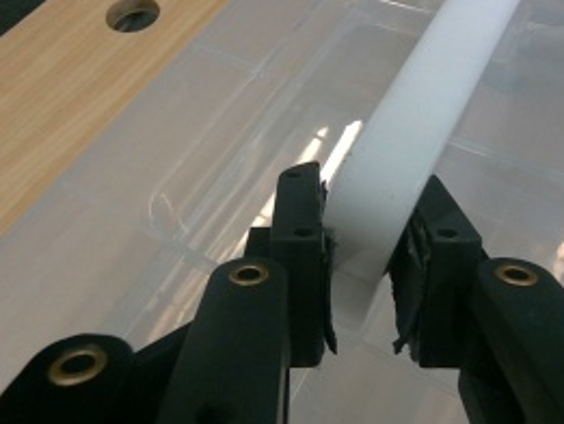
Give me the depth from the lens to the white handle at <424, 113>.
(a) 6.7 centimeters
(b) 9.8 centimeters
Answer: b
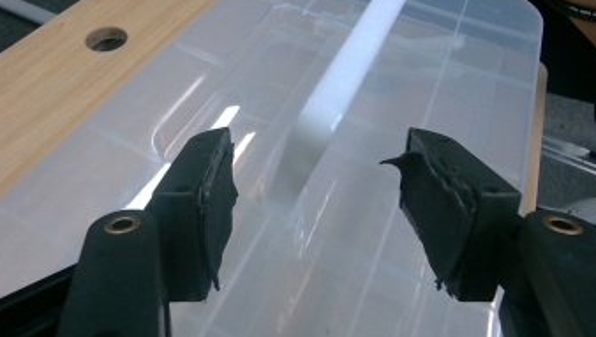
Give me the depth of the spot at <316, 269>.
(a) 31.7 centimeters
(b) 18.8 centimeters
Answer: a
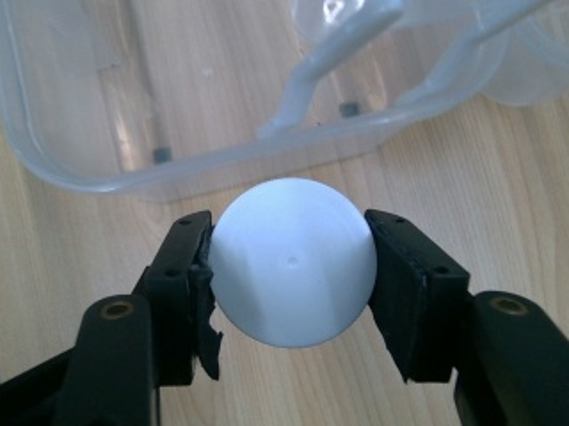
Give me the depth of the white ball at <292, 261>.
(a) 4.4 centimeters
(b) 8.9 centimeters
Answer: b
